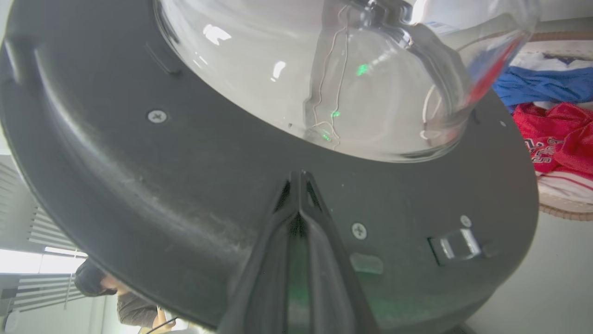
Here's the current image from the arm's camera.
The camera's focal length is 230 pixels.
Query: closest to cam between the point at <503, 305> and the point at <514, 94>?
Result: The point at <514, 94>.
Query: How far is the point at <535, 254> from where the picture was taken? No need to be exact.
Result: 42 cm.
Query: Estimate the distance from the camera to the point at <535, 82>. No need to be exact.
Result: 36 cm.
